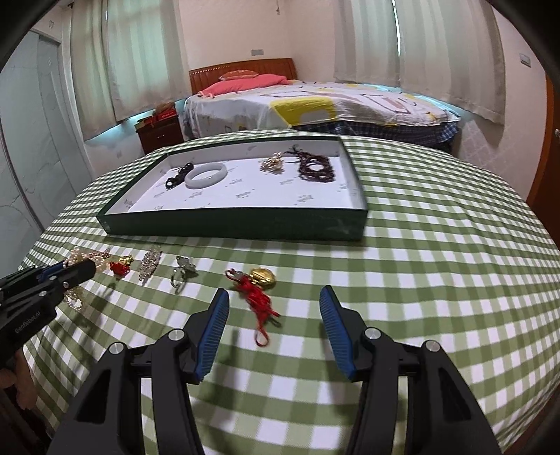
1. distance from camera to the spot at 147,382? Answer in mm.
Roughly 105 millimeters
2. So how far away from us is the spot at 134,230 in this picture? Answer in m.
Roughly 0.226 meters
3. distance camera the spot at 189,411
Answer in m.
Roughly 0.044 meters
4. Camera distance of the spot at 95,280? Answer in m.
Roughly 0.181 meters
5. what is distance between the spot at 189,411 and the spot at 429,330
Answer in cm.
Roughly 15.1 centimeters
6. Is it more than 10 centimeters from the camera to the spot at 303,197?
Yes
